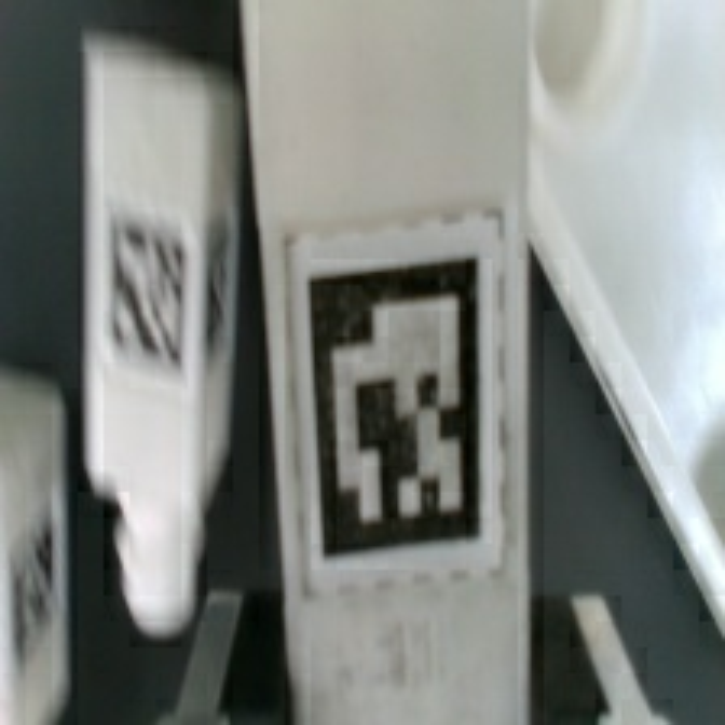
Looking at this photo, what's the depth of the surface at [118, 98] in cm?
12.6 cm.
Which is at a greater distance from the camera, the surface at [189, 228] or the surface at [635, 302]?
The surface at [635, 302] is deeper.
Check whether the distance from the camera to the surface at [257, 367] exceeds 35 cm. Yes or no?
No
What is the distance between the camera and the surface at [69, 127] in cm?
Somewhere near 15.8 cm.
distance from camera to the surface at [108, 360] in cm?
The depth is 13.7 cm.
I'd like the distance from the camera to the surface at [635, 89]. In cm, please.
The surface at [635, 89] sits about 14.8 cm away.
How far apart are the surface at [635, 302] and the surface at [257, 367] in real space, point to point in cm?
11.9 cm or so.
